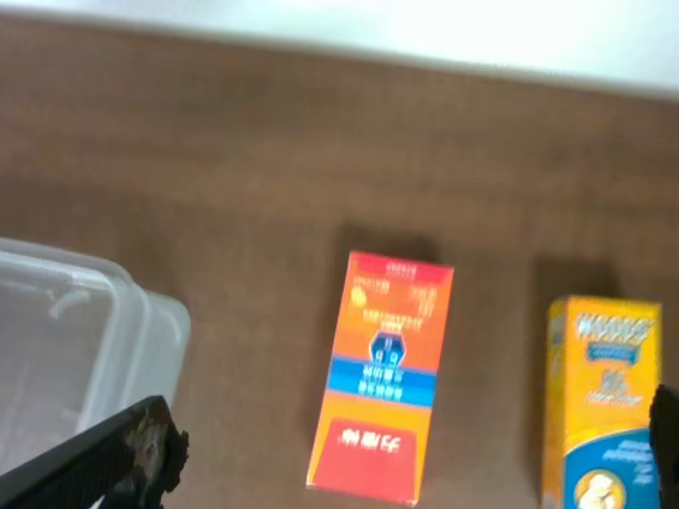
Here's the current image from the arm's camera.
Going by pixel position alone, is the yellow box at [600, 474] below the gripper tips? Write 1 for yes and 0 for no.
1
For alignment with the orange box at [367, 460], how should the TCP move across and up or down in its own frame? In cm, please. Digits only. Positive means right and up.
-1.7, -15.6
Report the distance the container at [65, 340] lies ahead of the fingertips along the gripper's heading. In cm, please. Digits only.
20.4
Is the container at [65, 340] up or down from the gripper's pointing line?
down
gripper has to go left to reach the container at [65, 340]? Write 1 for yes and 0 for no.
1
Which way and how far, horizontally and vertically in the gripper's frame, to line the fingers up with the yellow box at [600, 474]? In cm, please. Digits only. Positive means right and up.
11.9, -15.5
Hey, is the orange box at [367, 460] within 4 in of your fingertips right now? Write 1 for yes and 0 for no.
0
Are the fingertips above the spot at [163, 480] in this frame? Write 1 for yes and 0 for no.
1
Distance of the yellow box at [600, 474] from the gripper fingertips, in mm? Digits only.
227
